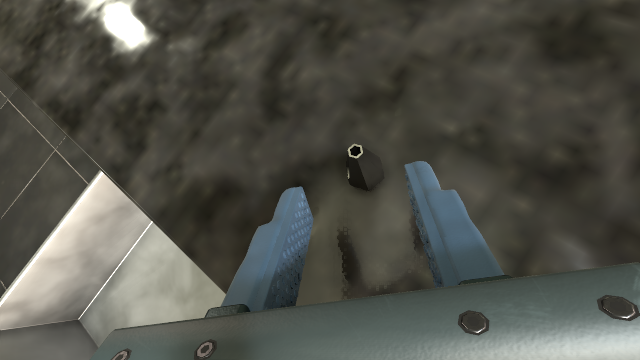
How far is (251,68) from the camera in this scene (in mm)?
259

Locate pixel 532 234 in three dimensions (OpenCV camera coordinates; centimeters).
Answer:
(11.6, 3.0, 17.5)

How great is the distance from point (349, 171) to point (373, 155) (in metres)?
0.017

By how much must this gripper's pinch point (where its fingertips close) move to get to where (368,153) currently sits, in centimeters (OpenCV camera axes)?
(1.0, -2.1, 3.0)

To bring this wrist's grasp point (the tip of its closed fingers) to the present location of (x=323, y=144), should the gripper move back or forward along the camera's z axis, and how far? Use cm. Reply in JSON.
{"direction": "forward", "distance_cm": 7.2}

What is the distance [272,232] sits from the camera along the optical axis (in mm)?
120

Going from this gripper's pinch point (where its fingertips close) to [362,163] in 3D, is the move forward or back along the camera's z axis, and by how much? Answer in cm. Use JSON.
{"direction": "forward", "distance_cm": 2.6}

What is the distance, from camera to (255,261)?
10.7 centimetres

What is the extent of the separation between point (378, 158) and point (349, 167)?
1.02 inches

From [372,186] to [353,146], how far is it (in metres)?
0.038

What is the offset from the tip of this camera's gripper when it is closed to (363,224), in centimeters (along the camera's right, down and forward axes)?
(1.0, 2.2, 5.0)

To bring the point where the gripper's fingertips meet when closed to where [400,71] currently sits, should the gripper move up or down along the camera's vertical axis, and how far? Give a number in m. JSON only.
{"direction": "up", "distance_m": 0.082}

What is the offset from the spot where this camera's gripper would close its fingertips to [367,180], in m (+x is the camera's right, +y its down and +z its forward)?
(0.012, -0.006, 0.042)

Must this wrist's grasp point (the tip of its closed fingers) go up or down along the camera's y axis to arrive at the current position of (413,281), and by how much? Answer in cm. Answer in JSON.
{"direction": "down", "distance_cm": 5.2}

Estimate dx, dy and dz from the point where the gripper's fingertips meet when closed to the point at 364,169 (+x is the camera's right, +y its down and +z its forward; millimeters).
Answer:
(8, -12, 31)

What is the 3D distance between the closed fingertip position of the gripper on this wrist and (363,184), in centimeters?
4.7

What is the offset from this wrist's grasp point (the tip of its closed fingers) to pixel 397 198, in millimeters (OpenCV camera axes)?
(31, 5, 48)

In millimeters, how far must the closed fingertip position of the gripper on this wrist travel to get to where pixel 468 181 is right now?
82

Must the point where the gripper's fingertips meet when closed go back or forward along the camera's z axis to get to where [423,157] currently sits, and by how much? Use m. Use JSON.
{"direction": "forward", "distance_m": 0.051}

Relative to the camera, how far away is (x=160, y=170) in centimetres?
25.6
